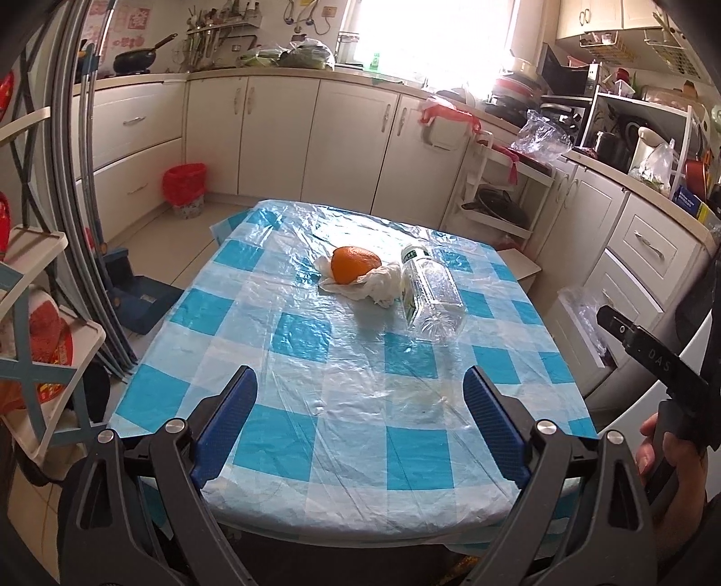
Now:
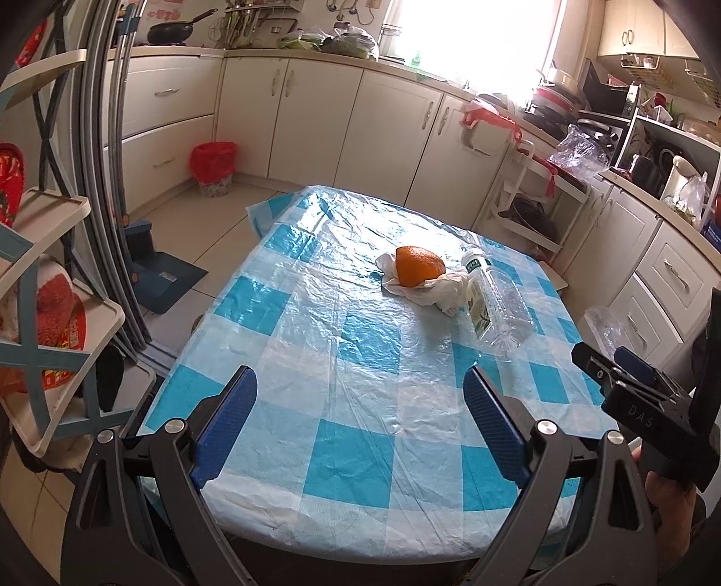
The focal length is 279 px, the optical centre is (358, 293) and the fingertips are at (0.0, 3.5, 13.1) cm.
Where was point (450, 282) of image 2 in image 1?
[376, 275]
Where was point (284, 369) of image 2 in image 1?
[223, 362]
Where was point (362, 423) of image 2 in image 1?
[287, 406]
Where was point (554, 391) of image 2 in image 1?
[503, 372]
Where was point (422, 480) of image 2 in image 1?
[342, 458]
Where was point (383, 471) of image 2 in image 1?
[304, 447]
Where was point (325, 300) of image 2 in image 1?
[263, 302]
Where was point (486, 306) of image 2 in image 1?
[414, 294]
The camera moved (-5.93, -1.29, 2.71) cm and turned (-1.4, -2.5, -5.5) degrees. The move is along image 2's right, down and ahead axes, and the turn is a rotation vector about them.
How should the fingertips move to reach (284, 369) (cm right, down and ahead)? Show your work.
Match in image 1: (223, 362)
Lens distortion: too large to triangulate
Estimated depth ~ 20.1 cm
Right of the camera ~ -5.6 cm
Down from the camera ~ 5.8 cm
From the fingertips = (right, down, depth) - fingertips = (-5.6, 5.8, 20.1) - (0.0, 3.5, 13.1) = (-5.6, 2.3, 7.0) cm
Is that point where the fingertips would close? no
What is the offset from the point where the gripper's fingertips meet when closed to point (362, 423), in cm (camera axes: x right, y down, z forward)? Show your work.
Match in image 1: (287, 406)
Lens distortion: too large to triangulate
Estimated depth ~ 18.4 cm
Right of the camera ~ 0.3 cm
Down from the camera ~ 9.4 cm
From the fingertips = (right, down, depth) - fingertips = (0.3, 9.4, 18.4) - (0.0, 3.5, 13.1) = (0.3, 5.9, 5.3) cm
Is that point where the fingertips would close? no
